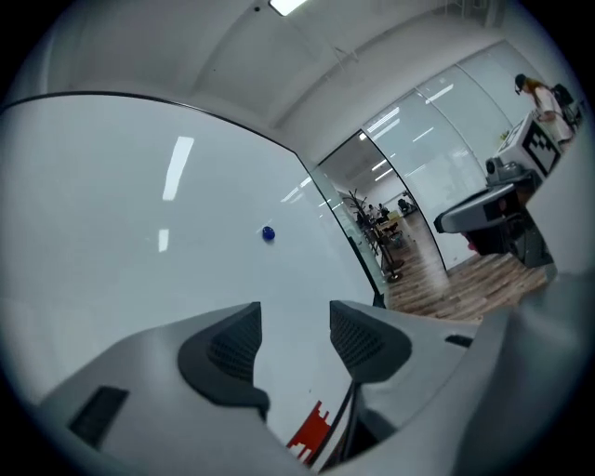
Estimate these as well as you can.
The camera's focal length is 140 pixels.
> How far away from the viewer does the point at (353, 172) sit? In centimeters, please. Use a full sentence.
The camera is separated from the point at (353, 172) by 228 centimeters.
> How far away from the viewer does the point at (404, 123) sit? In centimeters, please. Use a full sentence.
The camera is separated from the point at (404, 123) by 135 centimeters.
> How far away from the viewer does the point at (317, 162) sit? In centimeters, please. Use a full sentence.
The camera is separated from the point at (317, 162) by 218 centimeters.
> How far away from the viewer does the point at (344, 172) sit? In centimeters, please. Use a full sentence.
The camera is separated from the point at (344, 172) by 234 centimeters.
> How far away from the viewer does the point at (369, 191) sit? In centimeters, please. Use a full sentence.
The camera is separated from the point at (369, 191) by 250 centimeters.
